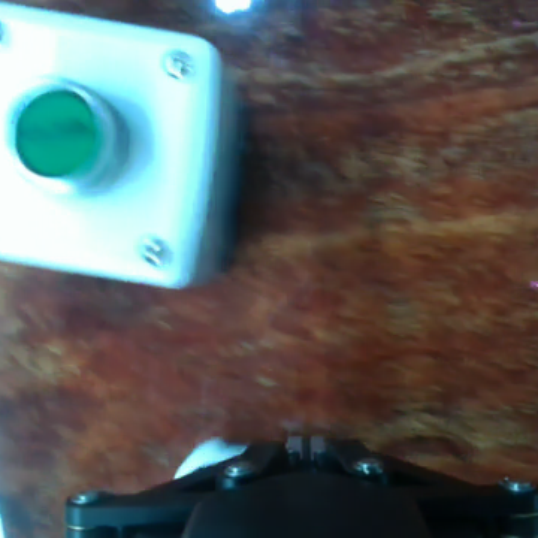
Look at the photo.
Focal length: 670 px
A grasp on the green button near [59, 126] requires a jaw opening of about 2.2 cm.
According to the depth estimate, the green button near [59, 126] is 17.8 cm from the camera.
